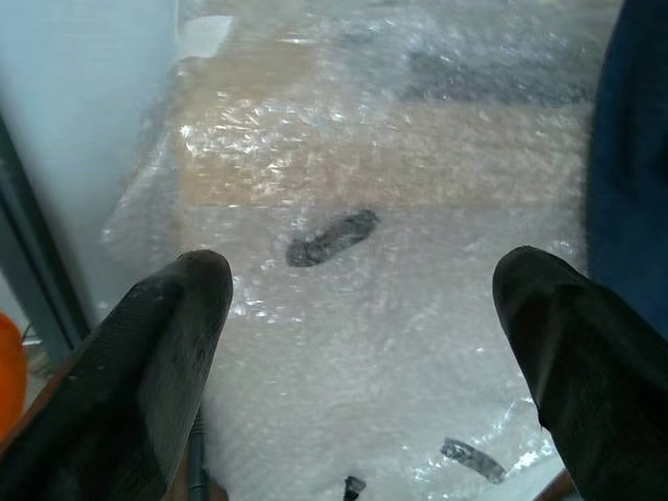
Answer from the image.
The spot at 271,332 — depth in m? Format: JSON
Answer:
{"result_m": 0.239}
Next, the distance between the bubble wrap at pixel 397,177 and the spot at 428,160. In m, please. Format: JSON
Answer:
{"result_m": 0.016}
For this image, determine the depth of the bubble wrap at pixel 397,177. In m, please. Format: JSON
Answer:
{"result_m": 0.198}
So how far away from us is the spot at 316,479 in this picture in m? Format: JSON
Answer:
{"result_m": 0.317}
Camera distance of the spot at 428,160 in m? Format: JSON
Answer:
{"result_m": 0.196}
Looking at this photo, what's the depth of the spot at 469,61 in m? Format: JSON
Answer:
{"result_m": 0.187}
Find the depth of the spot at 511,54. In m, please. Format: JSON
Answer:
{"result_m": 0.188}
